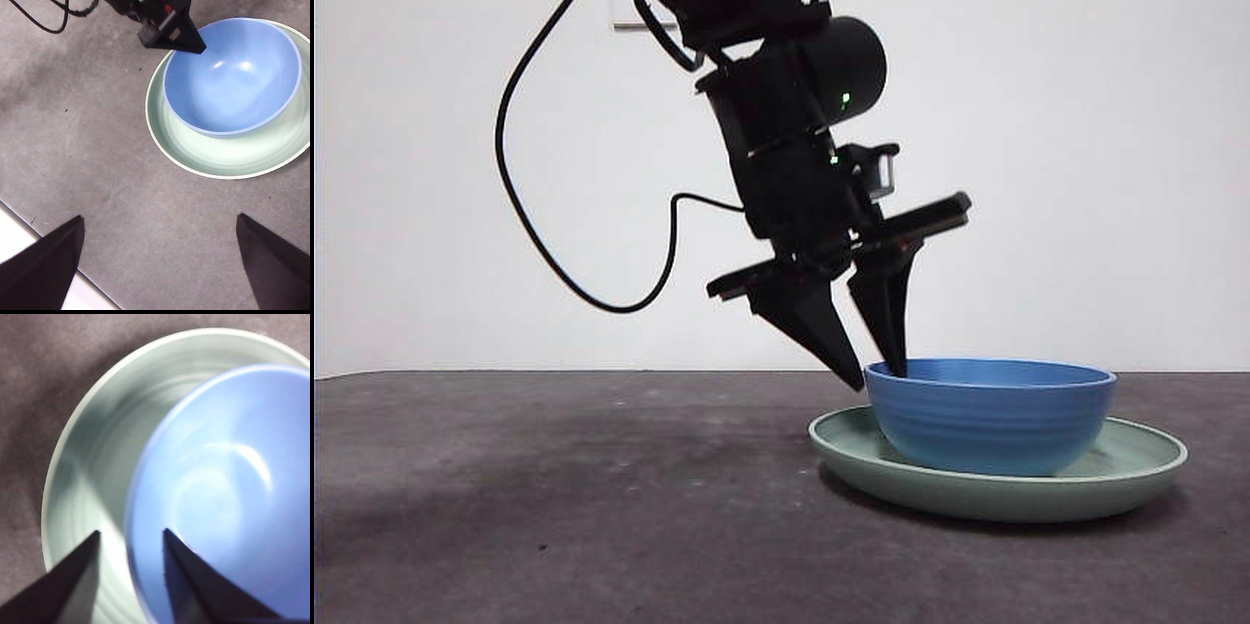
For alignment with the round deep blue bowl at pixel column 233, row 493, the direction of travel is right.
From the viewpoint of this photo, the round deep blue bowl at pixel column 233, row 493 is 18.4 centimeters away.
